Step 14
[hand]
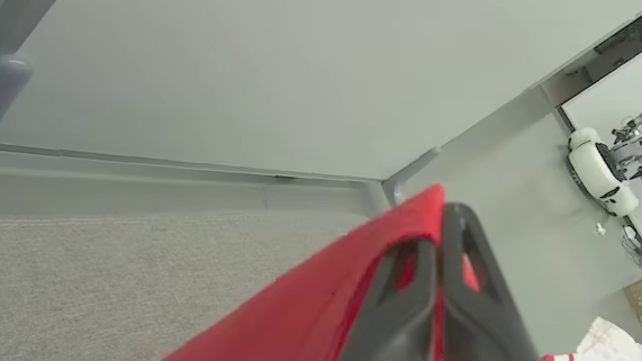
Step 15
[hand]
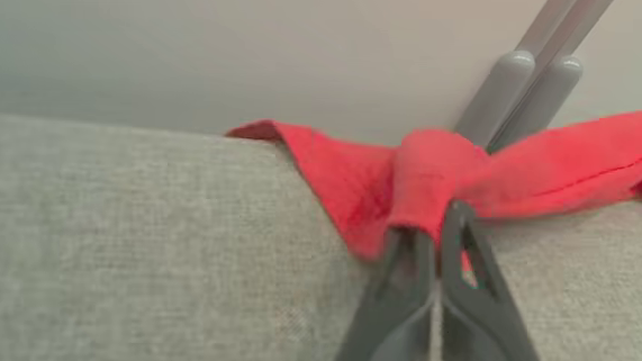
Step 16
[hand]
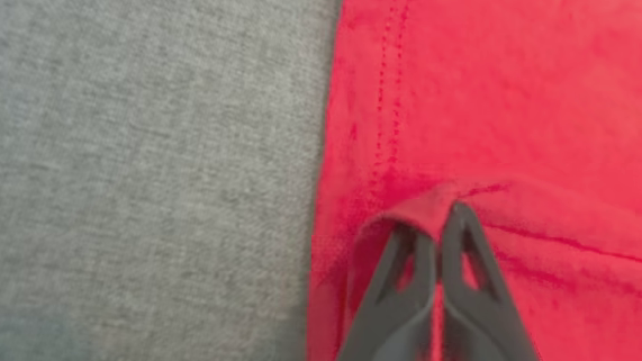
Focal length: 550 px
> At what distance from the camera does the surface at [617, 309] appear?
133 mm.
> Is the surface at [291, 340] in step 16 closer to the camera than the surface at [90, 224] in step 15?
Yes.
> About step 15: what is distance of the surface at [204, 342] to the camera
117 mm.
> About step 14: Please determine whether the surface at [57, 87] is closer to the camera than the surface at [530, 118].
Yes.
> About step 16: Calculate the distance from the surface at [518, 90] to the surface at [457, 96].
22 mm.
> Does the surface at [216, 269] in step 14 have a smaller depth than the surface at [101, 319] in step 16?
No.
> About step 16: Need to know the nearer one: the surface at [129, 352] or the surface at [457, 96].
The surface at [129, 352].
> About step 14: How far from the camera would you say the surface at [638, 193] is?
3566 mm.
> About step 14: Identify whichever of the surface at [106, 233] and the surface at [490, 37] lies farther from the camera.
The surface at [490, 37].
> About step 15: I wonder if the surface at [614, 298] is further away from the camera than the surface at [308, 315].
Yes.
